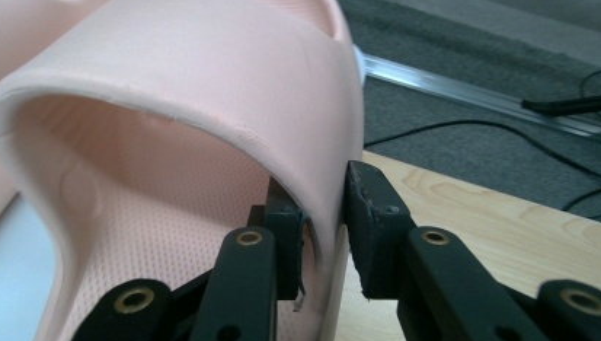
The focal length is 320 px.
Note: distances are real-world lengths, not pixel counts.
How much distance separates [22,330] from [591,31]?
190.9 cm

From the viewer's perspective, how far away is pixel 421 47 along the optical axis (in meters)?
1.232

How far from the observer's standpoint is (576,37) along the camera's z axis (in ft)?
4.284

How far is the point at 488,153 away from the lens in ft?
3.576

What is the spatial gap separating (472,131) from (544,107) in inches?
11.60

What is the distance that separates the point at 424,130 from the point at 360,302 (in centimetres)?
94.0

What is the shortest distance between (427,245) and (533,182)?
1249 millimetres

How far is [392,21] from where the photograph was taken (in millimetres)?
1270

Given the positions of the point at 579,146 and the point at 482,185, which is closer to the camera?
the point at 482,185

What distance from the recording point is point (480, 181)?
105.2 centimetres

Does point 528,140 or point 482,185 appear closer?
point 482,185

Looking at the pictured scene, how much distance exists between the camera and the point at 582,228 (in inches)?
12.64

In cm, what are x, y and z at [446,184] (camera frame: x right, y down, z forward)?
(15.3, 1.5, 33.3)

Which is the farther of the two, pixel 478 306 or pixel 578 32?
pixel 578 32

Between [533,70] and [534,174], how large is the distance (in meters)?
0.445

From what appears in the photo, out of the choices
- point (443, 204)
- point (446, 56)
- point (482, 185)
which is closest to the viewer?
point (443, 204)

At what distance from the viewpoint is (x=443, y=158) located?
1074 millimetres

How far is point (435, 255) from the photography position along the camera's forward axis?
0.064 metres

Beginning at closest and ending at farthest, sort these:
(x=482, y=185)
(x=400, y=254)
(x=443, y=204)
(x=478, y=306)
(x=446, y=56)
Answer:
(x=478, y=306) < (x=400, y=254) < (x=443, y=204) < (x=482, y=185) < (x=446, y=56)

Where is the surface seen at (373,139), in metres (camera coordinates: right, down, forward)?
(0.249, -0.107, 1.085)

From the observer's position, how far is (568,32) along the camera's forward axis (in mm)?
1313

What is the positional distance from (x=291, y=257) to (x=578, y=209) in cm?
133.5

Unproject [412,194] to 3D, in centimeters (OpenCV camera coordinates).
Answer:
(11.6, 2.5, 32.7)
